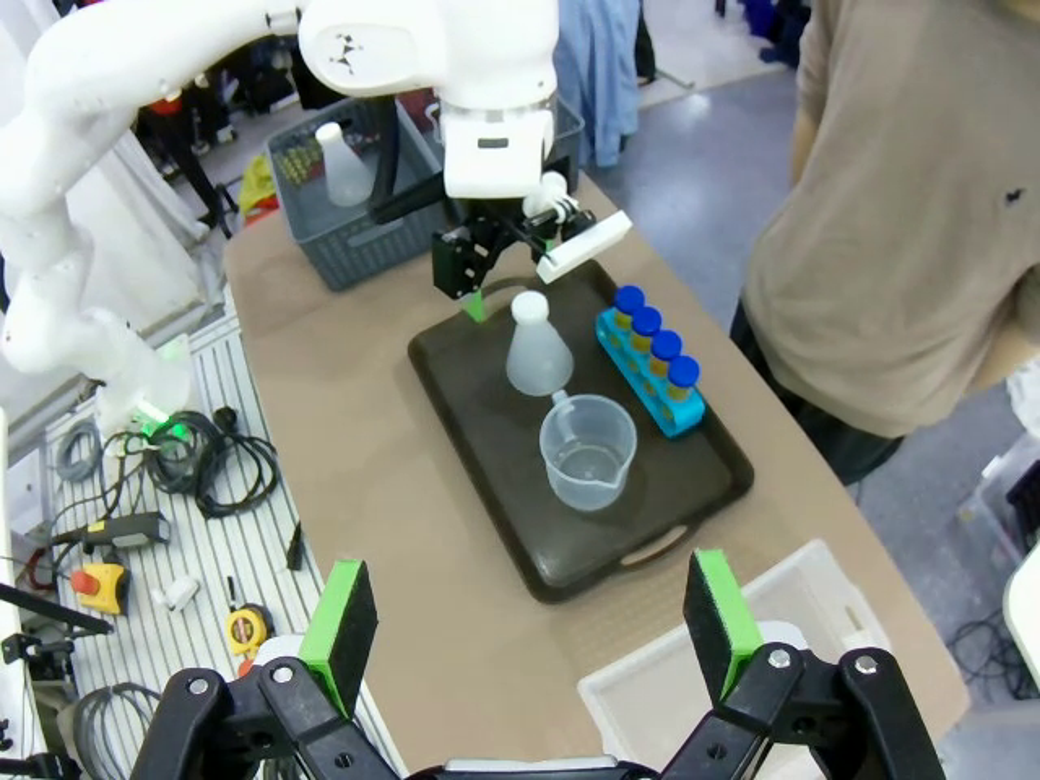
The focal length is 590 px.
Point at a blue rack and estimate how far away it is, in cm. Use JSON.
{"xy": [673, 415], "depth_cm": 64.6}
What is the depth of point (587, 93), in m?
1.787
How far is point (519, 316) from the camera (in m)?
0.621
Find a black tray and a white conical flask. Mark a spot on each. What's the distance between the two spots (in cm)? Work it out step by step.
Black tray: pixel (684, 478), depth: about 66.5 cm
White conical flask: pixel (540, 364), depth: about 68.6 cm
Gap in the image plane: about 21.3 cm
Depth gap = 68.6 - 66.5 = 2.1 cm
Total distance = sqrt(gap in the image plane^2 + depth gap^2) = sqrt(21.3^2 + 2.1^2) = 21.4 cm
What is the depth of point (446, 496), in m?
0.691
